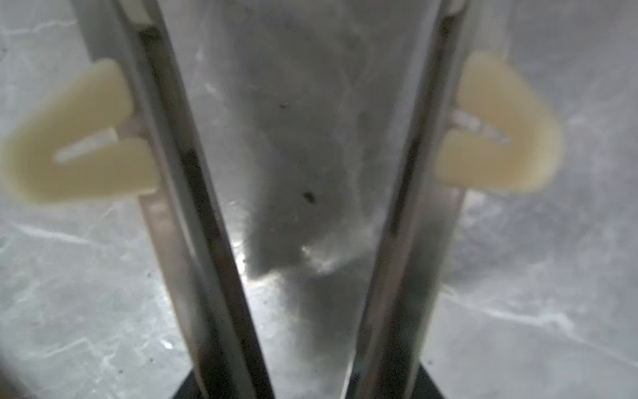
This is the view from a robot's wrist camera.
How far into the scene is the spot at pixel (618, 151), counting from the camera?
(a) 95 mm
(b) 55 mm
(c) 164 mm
a

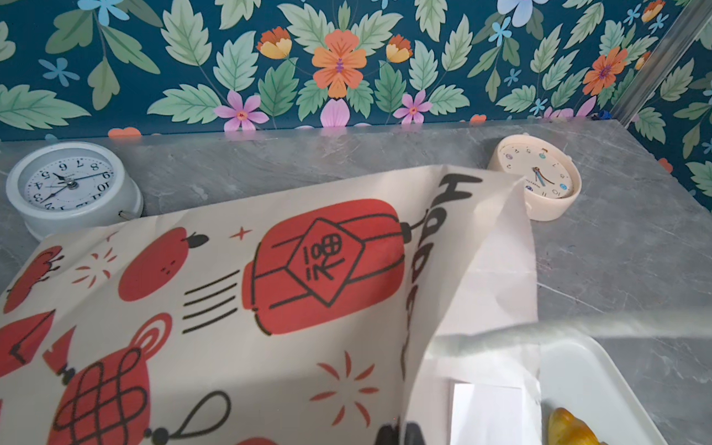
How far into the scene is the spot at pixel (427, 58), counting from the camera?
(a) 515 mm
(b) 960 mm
a

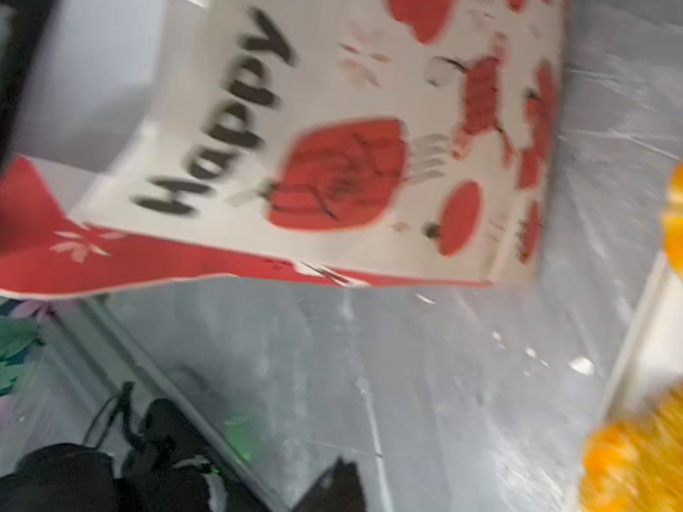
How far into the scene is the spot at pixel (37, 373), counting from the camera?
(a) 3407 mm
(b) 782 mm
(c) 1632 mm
b

